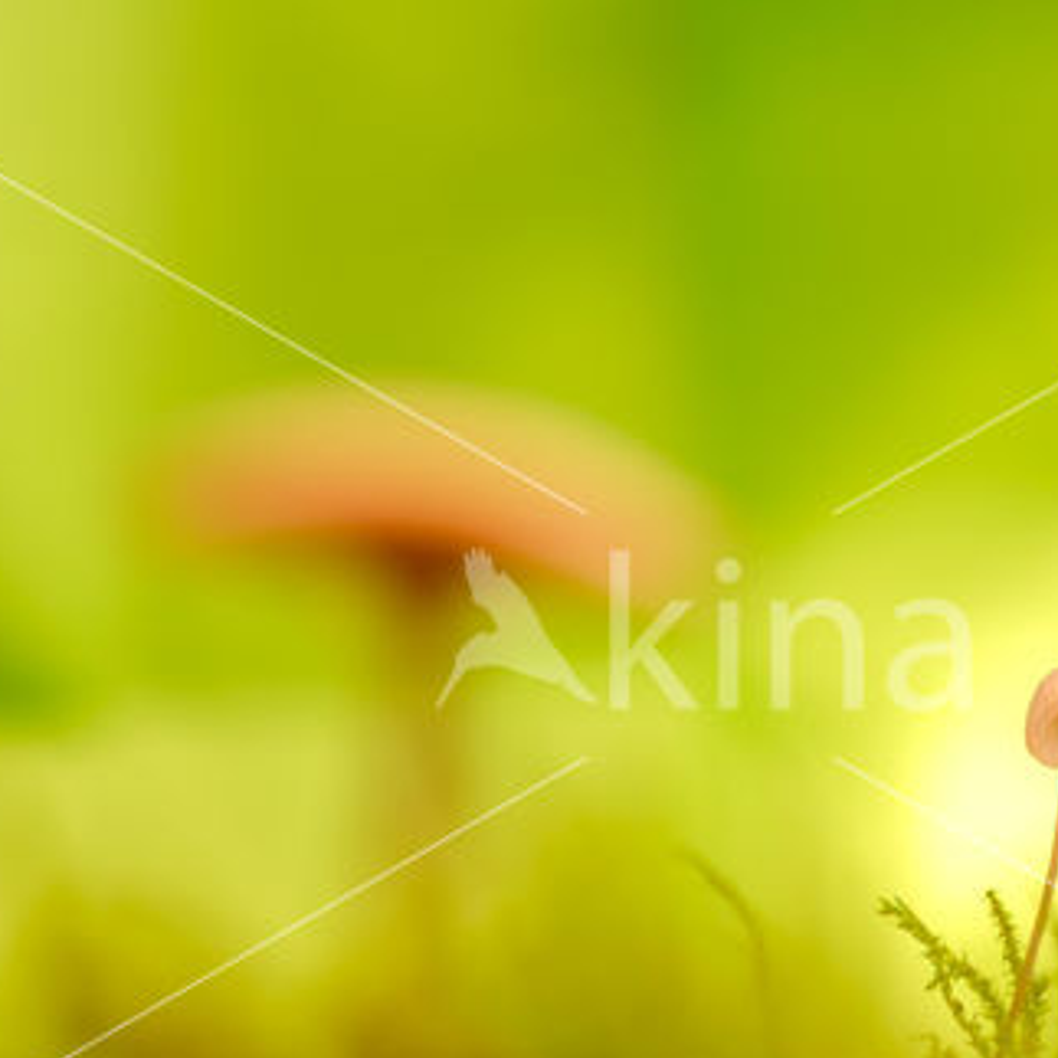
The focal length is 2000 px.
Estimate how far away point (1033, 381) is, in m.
0.159
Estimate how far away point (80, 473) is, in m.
0.137
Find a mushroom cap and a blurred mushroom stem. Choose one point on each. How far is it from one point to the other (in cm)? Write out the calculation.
Mushroom cap: pixel (443, 483), depth ≈ 14.4 cm
Blurred mushroom stem: pixel (420, 735), depth ≈ 14.2 cm
Offset in the image plane ≈ 1.8 cm
Depth offset = 14.4 - 14.2 = 0.2 cm
Distance = √(offset in the image plane² + depth offset²) = √(1.8² + 0.2²) = 1.8 cm
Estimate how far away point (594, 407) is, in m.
0.155
